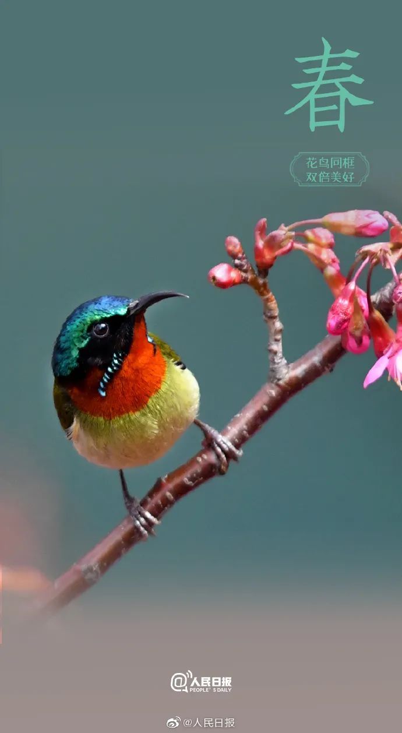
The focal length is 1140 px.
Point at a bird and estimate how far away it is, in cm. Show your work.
Position in the image: (126, 391)
Endpoints: (88, 301), (157, 523)
Span in pixels = √((157 − 88)² + (523 − 301)²) = 232 px
Physical span ≈ 4.9 cm
Distance from the camera = focal length × physical span / span in pixels = 1140 × 4.9 / 232 = 24.1 cm
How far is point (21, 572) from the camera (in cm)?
26.4
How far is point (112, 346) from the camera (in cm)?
23.0
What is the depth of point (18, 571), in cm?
26.3
